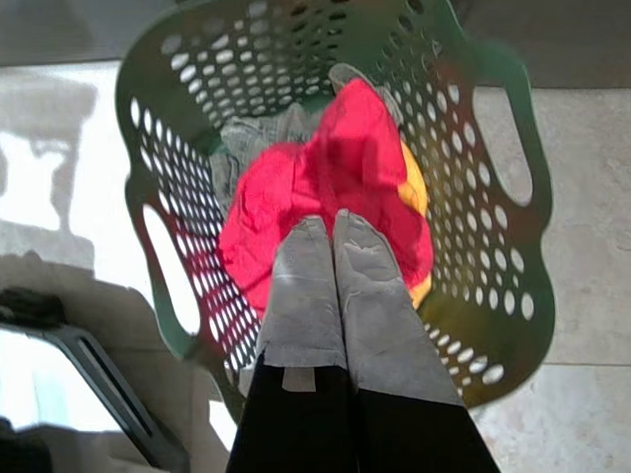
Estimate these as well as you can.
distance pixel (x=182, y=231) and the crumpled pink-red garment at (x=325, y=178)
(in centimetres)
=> ~14.8 centimetres
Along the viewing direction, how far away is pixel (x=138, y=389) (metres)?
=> ~0.704 metres
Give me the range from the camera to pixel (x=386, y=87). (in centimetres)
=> ~58.9 centimetres
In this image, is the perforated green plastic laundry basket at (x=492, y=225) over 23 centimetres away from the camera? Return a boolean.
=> true
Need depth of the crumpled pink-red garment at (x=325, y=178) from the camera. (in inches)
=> ~19.9 inches
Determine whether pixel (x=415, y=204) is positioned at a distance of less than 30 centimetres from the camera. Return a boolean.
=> false
